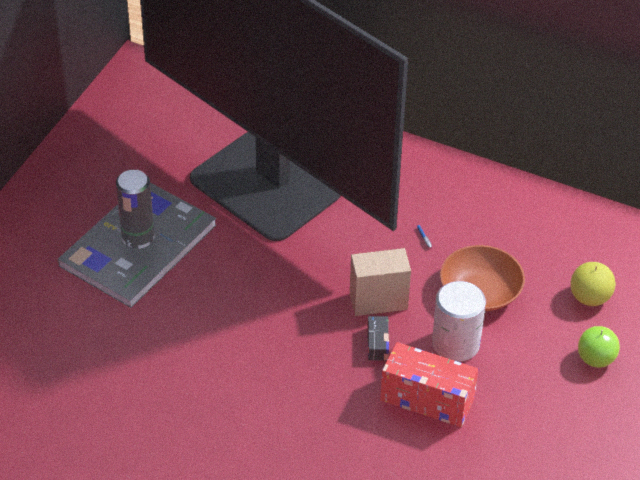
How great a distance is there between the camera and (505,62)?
2989 mm

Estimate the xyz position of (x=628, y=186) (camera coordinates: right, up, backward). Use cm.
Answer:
(55.6, 9.6, -306.2)

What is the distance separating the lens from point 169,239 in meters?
2.739

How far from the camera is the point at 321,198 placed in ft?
9.242

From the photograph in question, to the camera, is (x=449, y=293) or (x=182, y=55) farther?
(x=182, y=55)

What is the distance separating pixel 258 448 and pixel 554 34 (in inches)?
36.07

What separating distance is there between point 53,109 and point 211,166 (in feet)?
0.971

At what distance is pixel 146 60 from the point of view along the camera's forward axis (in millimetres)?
2895

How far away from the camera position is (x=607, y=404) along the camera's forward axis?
2548 millimetres

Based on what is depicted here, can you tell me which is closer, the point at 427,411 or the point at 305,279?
the point at 427,411

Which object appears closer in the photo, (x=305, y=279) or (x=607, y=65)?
(x=305, y=279)

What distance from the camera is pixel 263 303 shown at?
2673 millimetres

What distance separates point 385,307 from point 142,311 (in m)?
0.380

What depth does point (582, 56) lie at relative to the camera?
2903 millimetres

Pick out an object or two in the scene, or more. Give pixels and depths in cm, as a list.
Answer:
- box [428,384]: 247.7 cm

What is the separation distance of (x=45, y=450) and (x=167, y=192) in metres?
0.531

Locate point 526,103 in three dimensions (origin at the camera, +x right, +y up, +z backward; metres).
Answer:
(0.369, 0.244, -3.033)

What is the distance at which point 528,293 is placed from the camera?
2695 millimetres
